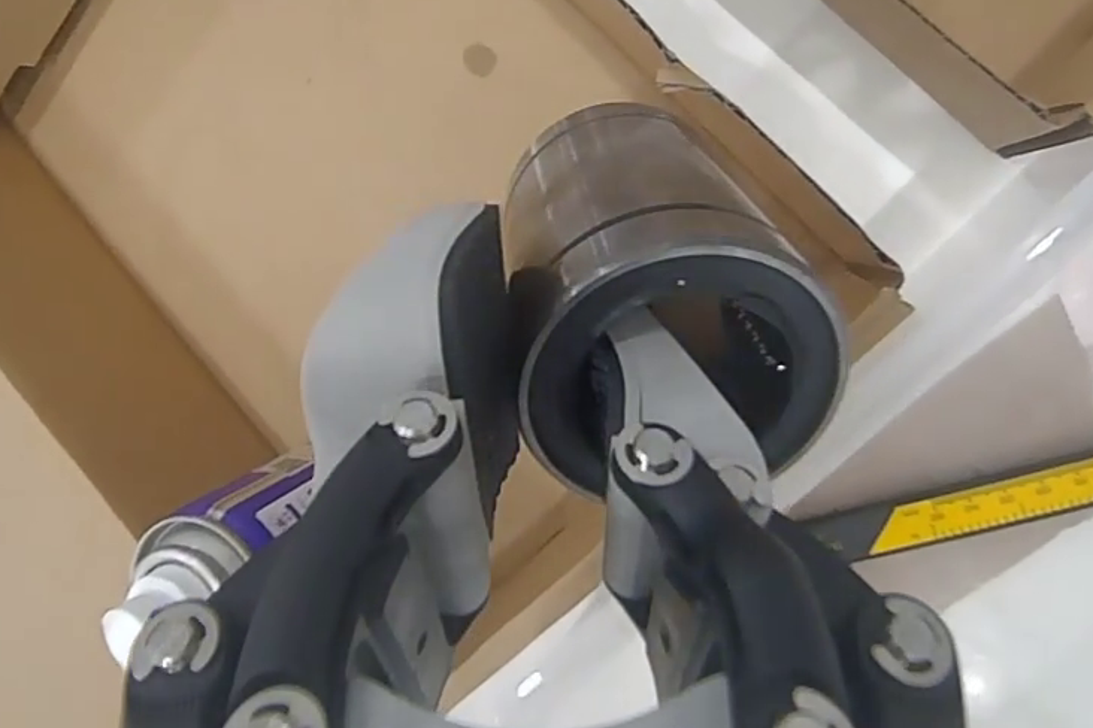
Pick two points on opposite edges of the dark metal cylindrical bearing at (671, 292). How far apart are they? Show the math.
Actual size ≈ 4.8 cm
Endpoints: (519, 308), (817, 277)
Size in pixels = √((817 - 519)² + (308 - 277)²) = 300 px
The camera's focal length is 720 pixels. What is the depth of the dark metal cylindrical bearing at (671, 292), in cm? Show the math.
Depth = focal length × actual size / size in pixels = 720 × 4.8 / 300 = 11.5 cm
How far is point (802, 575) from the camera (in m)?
0.077
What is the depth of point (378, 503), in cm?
8.6
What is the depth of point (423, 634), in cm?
9.2
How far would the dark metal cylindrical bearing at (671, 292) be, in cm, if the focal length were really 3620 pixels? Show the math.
Depth = focal length × actual size / size in pixels = 3620 × 4.8 / 300 = 57.9 cm
